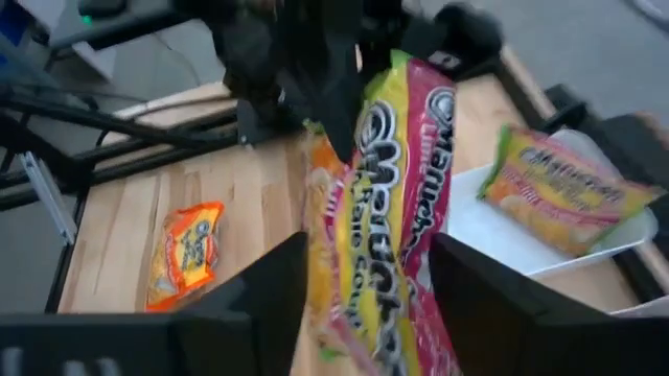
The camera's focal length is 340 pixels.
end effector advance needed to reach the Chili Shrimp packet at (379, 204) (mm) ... 11
